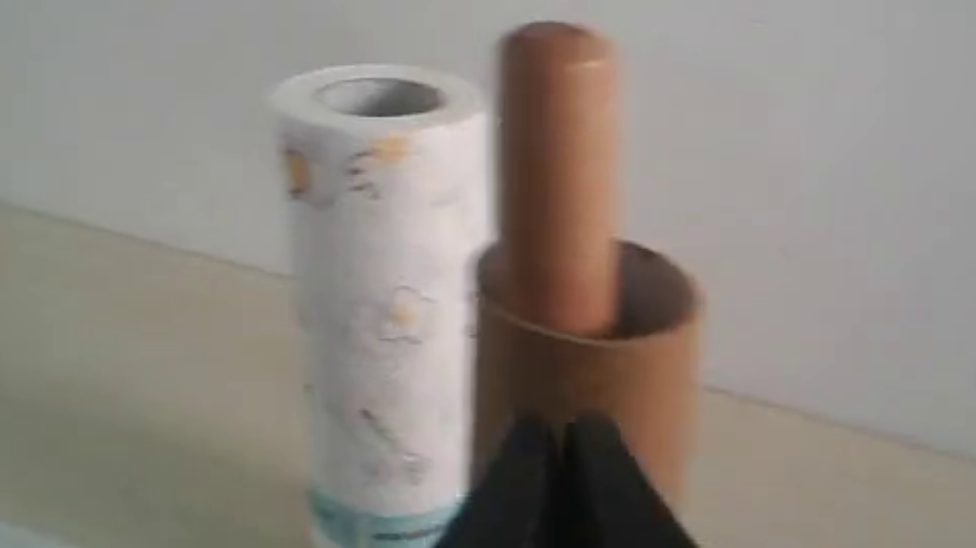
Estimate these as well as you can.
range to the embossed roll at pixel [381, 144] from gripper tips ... 9.6 in
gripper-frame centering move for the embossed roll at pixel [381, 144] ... 2.4 in left / 1.1 in down
